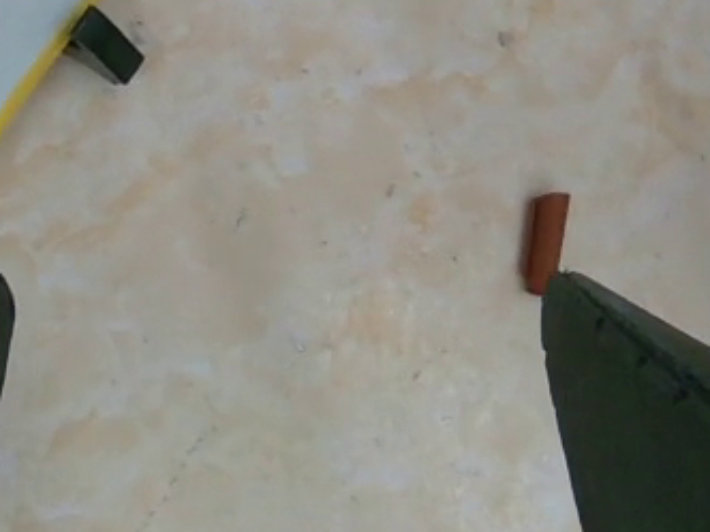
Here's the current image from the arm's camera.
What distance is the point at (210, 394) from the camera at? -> 33.5 centimeters
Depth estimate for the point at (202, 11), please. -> 35.2 centimeters
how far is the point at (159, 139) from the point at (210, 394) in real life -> 9.6 centimeters
